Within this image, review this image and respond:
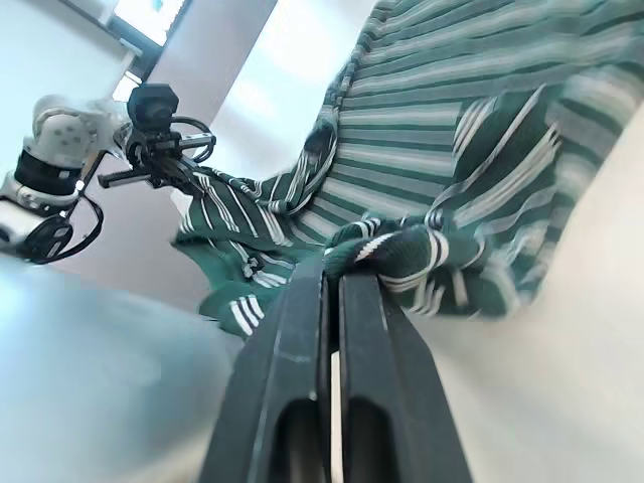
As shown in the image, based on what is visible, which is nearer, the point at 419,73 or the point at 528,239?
the point at 528,239

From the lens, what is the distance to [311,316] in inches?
2.59

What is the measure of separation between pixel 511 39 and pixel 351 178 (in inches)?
5.69

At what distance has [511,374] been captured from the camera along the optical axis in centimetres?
13.0

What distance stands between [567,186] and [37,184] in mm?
487

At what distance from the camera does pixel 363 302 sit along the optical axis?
0.223ft

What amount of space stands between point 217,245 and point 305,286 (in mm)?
266

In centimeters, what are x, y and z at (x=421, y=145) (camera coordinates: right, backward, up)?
(7.1, -23.0, 8.2)

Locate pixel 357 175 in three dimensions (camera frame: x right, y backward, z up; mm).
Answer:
(28, -275, 71)

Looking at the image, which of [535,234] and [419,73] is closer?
[535,234]

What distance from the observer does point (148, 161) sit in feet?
1.094

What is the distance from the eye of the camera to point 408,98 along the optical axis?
259 millimetres

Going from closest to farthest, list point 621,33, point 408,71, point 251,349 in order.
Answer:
point 251,349
point 621,33
point 408,71

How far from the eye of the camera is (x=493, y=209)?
0.164 meters

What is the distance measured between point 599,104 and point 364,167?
0.161m

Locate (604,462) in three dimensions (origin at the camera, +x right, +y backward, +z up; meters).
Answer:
(0.095, -0.102, -0.071)

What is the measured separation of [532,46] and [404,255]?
0.601ft

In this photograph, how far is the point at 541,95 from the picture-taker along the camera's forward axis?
15.7cm

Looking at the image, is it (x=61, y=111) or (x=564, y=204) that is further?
(x=61, y=111)

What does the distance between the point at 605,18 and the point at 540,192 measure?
0.097m

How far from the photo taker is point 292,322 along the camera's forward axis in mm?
65

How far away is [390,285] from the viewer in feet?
0.274

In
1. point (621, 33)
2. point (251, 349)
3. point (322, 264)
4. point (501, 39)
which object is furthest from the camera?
point (501, 39)
